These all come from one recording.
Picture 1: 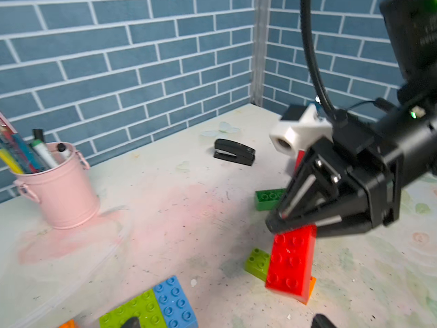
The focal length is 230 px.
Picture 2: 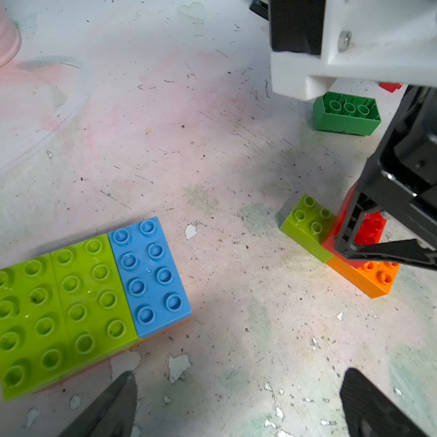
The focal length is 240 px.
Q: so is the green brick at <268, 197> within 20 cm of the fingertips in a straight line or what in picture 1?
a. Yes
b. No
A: b
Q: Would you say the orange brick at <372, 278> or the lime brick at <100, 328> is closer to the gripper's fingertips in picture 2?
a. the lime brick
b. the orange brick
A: a
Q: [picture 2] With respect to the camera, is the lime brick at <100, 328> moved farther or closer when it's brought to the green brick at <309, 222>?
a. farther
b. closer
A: a
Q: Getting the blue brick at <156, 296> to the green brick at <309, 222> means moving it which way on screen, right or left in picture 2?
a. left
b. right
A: b
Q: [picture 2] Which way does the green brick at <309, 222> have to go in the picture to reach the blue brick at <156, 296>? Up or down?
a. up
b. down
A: b
